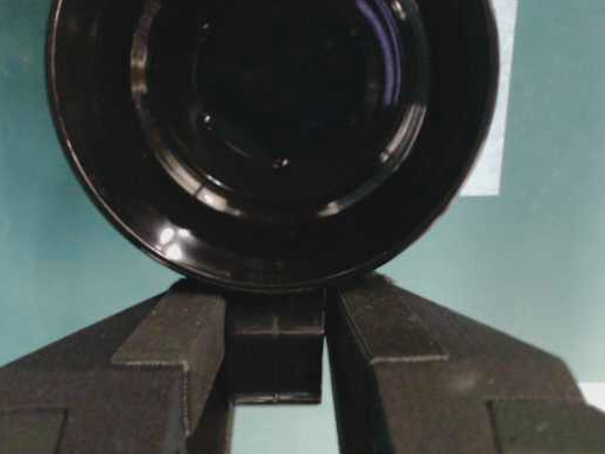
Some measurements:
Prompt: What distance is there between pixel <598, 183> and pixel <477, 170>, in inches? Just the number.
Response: 1.2

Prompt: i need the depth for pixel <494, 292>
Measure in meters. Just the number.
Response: 0.194

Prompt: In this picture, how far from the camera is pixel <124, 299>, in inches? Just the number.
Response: 7.7

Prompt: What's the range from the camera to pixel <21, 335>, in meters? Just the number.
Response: 0.198

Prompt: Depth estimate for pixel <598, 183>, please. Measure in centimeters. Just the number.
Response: 18.8

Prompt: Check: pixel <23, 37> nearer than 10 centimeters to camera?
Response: no

